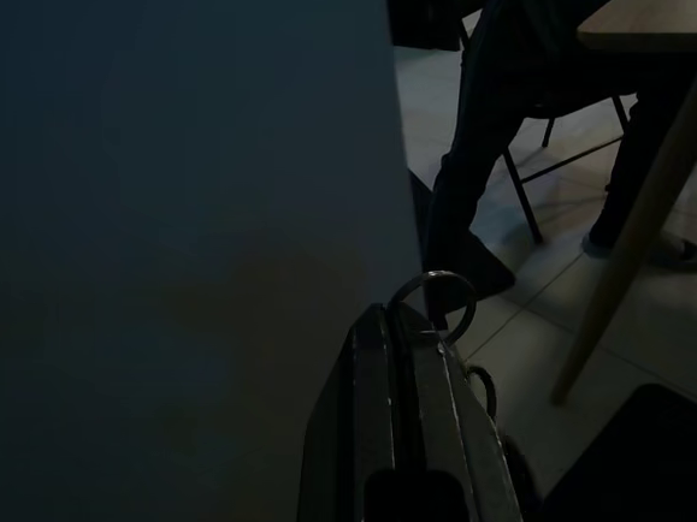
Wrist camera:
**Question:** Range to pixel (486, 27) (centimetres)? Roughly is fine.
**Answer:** 103 cm

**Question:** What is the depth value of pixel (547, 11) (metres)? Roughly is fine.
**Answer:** 0.93 m

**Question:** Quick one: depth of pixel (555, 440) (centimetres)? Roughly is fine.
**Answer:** 89 cm

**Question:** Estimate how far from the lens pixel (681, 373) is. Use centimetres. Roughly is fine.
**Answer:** 94 cm

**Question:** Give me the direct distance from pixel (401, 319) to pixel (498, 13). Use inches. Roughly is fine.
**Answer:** 44 in

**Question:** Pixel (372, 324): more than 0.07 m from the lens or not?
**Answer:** Yes

